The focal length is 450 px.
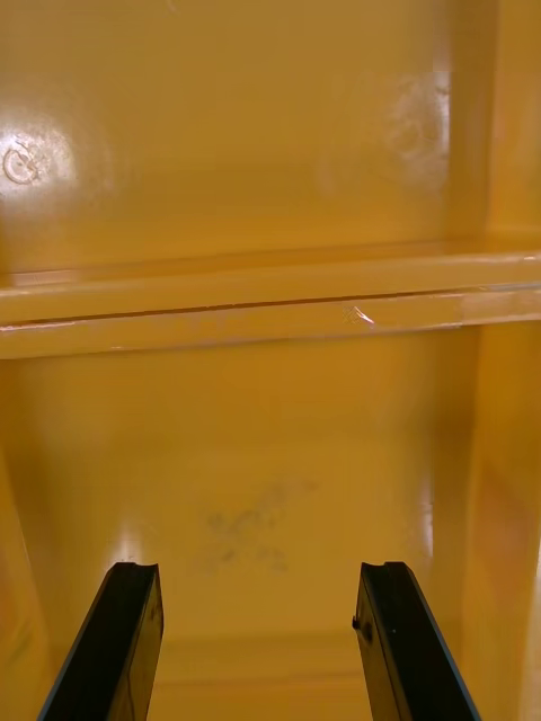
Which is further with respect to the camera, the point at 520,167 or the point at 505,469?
the point at 505,469

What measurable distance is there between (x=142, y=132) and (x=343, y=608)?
0.330 m

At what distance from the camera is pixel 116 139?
23.4cm

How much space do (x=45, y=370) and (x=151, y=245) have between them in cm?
10.0

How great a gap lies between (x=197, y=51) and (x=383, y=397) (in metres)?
0.215

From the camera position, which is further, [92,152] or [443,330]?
[443,330]

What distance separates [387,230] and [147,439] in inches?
7.47

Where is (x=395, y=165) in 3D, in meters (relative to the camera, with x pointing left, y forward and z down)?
(-0.072, 0.238, -0.105)

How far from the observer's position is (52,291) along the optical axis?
192 mm

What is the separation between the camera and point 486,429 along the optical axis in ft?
0.883

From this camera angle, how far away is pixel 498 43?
22.2 centimetres

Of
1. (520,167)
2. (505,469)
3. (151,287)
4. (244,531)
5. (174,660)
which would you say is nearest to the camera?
(151,287)

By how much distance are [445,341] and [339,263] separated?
10.9cm

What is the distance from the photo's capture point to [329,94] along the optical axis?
0.229 m

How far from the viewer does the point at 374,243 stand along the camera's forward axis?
0.248 meters

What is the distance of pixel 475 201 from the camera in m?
0.243

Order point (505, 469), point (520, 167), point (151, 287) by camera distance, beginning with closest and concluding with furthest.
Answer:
point (151, 287) < point (520, 167) < point (505, 469)

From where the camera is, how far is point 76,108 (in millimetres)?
230

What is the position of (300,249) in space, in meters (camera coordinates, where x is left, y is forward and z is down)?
(-0.022, 0.249, -0.062)

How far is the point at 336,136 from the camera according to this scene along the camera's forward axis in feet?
0.768

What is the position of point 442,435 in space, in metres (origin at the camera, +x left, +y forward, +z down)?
(-0.114, 0.279, 0.048)

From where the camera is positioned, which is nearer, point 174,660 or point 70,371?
point 70,371

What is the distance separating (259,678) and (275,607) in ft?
0.213
